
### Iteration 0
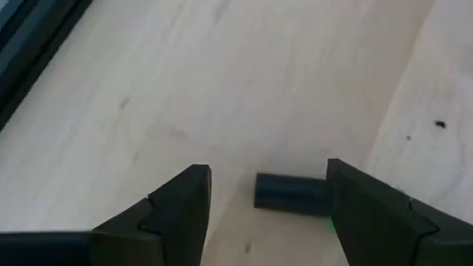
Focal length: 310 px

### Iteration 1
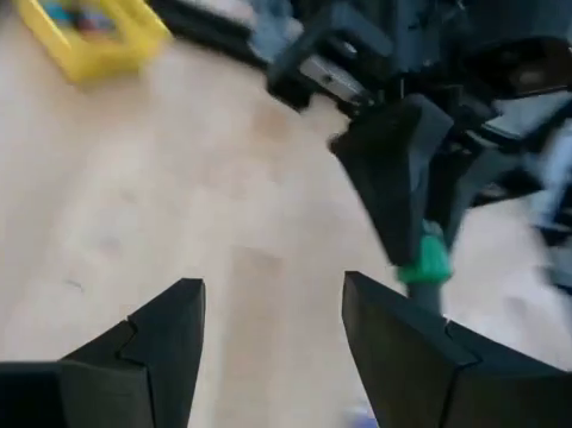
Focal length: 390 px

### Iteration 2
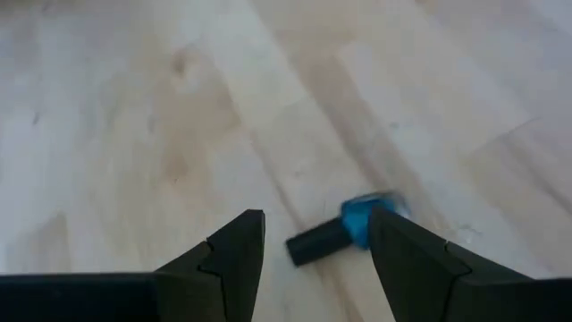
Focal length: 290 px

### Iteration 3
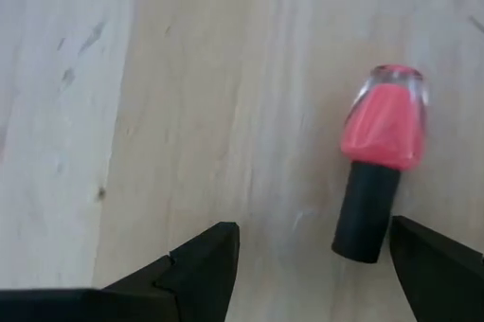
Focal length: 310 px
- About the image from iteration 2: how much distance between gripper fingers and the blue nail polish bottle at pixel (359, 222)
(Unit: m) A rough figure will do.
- 0.04 m.
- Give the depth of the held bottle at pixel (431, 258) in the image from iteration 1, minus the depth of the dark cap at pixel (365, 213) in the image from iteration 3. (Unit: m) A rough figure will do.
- 0.08 m.
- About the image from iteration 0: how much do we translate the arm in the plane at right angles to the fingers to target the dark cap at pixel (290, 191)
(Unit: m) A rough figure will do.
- 0.01 m to the right, 0.02 m down.
